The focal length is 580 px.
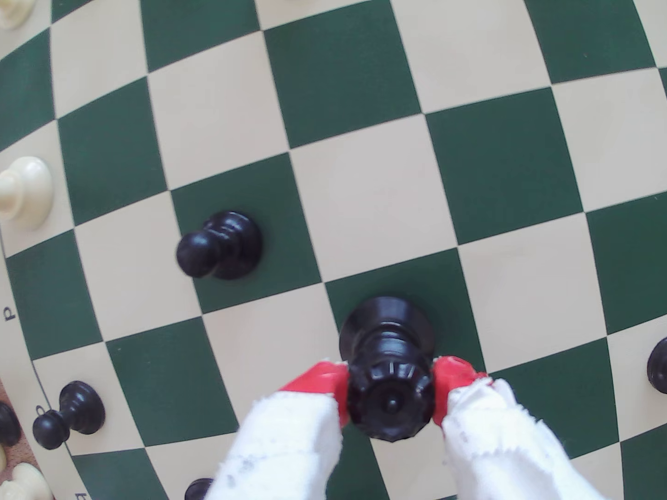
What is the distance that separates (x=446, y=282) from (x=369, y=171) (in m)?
0.036

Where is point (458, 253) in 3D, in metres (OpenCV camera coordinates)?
(0.033, 0.001, 0.150)

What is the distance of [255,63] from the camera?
0.152 metres

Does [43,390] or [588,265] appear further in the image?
[43,390]

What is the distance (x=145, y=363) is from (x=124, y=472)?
0.149 ft

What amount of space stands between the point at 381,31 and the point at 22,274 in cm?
14.1

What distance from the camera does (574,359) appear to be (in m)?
0.149

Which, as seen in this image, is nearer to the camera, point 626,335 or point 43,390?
point 626,335

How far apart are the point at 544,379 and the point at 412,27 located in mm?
107

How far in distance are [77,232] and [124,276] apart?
0.023 metres

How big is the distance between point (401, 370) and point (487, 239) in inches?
2.21

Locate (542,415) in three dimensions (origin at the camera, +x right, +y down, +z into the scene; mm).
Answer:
(60, 49, 152)

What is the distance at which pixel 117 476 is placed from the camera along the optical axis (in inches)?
6.77

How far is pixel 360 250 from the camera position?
0.153m

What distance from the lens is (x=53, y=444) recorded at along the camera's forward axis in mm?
143

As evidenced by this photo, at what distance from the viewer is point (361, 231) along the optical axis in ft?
0.501

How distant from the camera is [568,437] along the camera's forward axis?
152 mm

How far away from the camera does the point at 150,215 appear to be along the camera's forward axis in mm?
160

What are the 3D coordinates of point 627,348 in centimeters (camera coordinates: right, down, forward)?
(8.6, 2.9, 14.7)

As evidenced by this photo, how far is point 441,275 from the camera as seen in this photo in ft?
0.497
